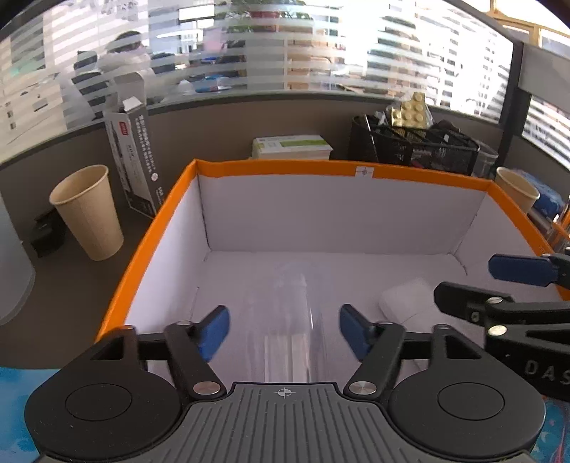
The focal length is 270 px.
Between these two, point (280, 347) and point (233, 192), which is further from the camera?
point (233, 192)

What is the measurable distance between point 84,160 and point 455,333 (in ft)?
1.377

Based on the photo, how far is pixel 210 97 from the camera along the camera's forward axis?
286 millimetres

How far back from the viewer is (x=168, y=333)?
0.293 ft

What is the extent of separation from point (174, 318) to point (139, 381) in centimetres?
12.3

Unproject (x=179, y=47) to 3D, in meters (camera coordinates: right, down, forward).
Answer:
(-0.127, -0.236, 0.232)

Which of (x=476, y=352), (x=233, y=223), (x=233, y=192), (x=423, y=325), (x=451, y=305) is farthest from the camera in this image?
(x=233, y=223)

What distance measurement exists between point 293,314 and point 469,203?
0.666 feet

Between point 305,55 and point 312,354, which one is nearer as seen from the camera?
point 312,354

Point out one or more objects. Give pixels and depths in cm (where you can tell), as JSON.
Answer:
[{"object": "transparent plastic cup", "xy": [290, 327]}, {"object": "tan paper cup", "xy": [89, 210], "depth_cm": 21.2}, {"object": "black mesh basket", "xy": [413, 147]}, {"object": "yellow studded block", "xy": [409, 114], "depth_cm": 33.3}]

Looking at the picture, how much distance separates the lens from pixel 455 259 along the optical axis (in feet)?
0.850

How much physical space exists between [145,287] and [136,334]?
51 mm

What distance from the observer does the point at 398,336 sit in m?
0.087

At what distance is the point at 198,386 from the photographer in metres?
0.060

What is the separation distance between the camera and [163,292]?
154mm

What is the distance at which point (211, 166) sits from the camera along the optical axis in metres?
0.201

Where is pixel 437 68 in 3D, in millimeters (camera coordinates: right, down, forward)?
(243, -285, 304)

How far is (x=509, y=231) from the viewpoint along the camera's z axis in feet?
0.589
